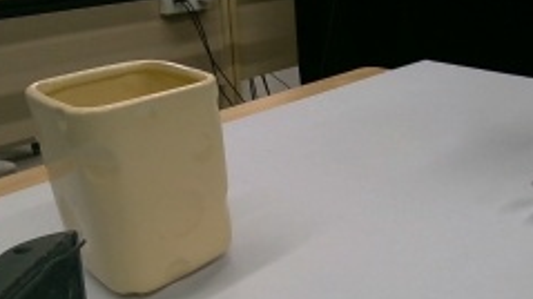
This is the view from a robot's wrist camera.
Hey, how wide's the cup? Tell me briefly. Close to 9.5 cm.
